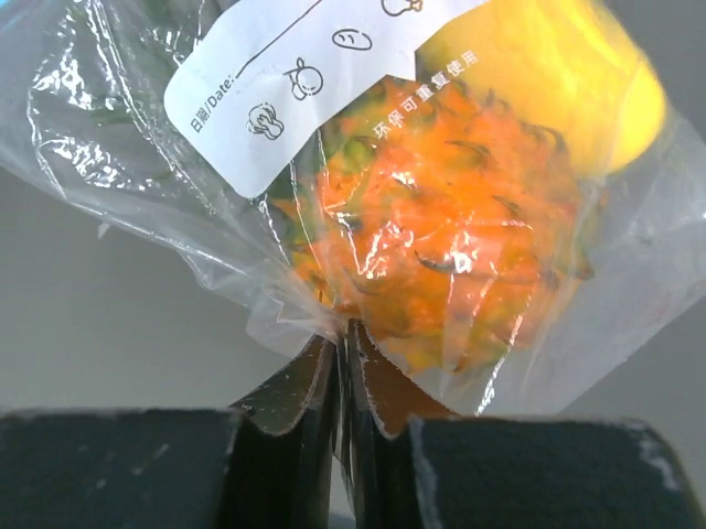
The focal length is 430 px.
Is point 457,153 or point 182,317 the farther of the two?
point 182,317

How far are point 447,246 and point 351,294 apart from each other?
0.038 meters

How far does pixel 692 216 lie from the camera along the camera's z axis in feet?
0.686

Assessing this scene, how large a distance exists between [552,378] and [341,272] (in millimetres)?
137

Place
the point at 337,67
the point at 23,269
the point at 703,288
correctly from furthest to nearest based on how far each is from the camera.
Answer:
1. the point at 23,269
2. the point at 703,288
3. the point at 337,67

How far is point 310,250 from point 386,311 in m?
0.035

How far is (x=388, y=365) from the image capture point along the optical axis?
0.330 ft

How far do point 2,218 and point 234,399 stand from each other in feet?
0.523

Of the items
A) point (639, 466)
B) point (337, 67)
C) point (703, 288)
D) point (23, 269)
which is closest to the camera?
point (639, 466)

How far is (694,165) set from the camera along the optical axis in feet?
0.687

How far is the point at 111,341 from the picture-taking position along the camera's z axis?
235mm

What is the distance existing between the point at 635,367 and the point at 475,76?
0.171 meters

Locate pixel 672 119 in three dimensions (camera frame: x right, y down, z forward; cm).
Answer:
(15.7, -7.3, 21.0)

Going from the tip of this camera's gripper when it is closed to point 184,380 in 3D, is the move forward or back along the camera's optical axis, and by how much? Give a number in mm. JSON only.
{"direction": "forward", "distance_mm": 86}

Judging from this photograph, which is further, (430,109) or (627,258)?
(627,258)

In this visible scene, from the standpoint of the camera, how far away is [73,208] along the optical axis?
0.753 feet

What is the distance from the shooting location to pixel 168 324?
233 millimetres

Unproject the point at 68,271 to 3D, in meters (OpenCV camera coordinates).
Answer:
(-0.154, 0.002, 0.233)

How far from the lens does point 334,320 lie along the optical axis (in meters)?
0.142

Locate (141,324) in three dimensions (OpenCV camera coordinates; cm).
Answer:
(-11.5, 3.1, 23.4)

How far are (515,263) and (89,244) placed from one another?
214 mm

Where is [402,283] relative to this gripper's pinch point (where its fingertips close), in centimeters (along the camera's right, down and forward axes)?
(2.1, -1.5, 0.2)

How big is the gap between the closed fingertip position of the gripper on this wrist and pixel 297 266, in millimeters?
29

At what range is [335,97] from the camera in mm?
151

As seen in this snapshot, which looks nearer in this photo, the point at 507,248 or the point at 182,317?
the point at 507,248

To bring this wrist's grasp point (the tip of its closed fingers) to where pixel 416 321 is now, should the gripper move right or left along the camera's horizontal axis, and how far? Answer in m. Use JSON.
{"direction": "right", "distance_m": 0.026}

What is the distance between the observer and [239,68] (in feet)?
0.484
